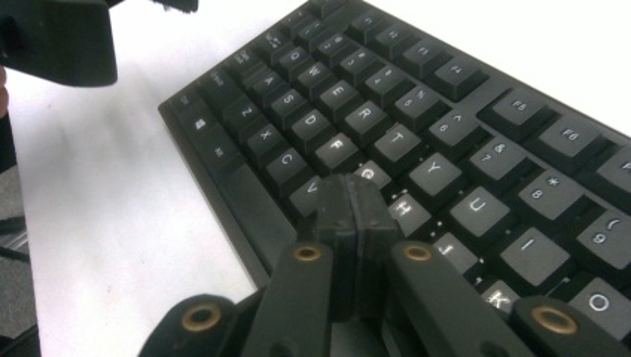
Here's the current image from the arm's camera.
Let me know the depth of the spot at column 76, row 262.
15.8 centimetres
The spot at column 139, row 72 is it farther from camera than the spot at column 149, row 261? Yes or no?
Yes
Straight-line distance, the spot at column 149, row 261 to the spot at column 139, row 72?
15.0 centimetres
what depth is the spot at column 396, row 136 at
12.4 centimetres
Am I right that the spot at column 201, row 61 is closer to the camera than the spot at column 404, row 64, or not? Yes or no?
No
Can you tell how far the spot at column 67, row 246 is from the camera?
16.5 centimetres
